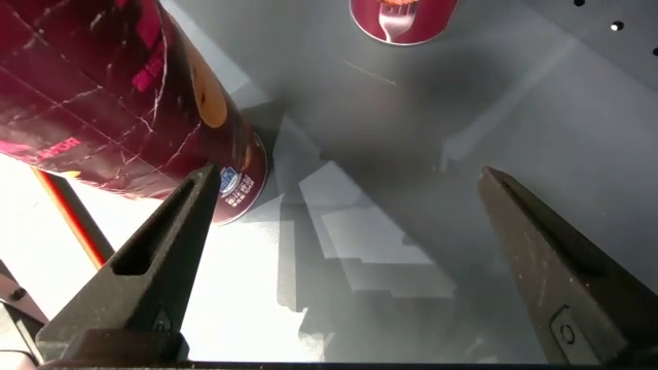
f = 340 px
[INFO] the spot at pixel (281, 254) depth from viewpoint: 185mm
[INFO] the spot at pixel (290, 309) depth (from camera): 175mm
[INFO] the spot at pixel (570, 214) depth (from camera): 189mm
